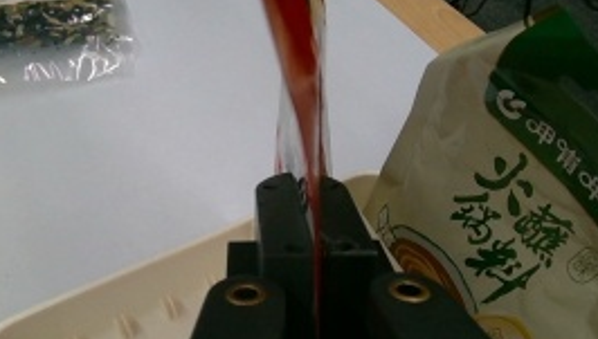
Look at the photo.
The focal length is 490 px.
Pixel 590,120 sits 15.5 cm from the camera.
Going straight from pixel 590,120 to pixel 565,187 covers 2.7 cm.
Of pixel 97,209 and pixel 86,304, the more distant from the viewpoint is pixel 97,209.
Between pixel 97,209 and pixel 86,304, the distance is 9.4 cm.
